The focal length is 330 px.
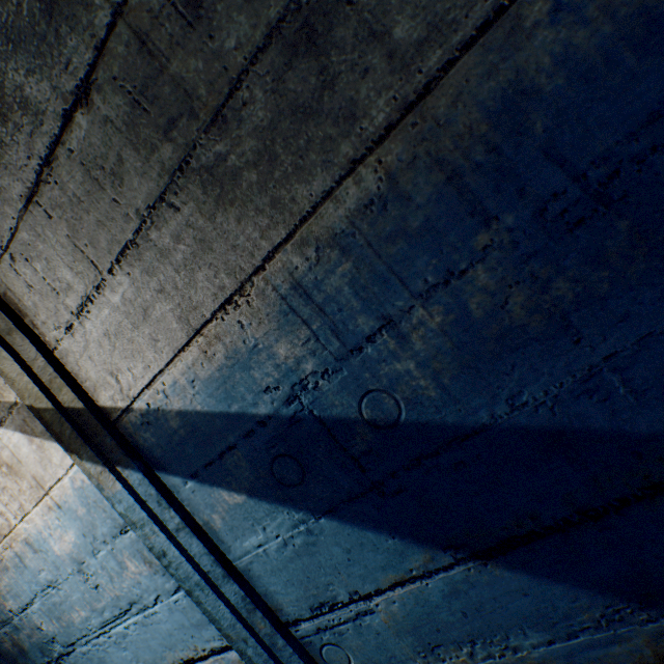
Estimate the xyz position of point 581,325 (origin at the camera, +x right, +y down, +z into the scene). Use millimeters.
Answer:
(529, -14, 704)

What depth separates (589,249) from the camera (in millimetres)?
667

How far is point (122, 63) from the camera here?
0.84 m

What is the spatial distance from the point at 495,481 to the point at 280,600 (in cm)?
90

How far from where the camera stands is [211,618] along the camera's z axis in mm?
1267

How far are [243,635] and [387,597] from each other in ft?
1.92

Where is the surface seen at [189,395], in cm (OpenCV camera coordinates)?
(-46, 21, 107)

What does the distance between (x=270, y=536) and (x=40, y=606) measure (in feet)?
5.25

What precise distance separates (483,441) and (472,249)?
47 cm

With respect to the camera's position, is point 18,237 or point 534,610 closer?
point 534,610

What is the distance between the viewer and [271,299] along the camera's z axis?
0.90m

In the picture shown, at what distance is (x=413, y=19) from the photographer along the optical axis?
25.8 inches

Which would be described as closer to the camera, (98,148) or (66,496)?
(98,148)

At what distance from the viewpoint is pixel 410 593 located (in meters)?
1.01

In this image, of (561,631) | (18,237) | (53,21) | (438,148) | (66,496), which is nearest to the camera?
(438,148)

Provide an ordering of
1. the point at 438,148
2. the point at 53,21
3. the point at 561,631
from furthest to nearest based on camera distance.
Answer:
the point at 561,631 > the point at 53,21 > the point at 438,148

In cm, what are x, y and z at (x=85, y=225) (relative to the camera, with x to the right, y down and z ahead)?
(-75, -32, 101)

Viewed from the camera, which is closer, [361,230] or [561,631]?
[361,230]

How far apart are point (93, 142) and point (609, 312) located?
1.35 metres

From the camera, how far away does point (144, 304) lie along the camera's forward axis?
40.4 inches

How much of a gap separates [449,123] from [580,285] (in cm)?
43

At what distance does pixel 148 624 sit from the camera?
1468 millimetres

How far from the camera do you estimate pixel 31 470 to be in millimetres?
1432
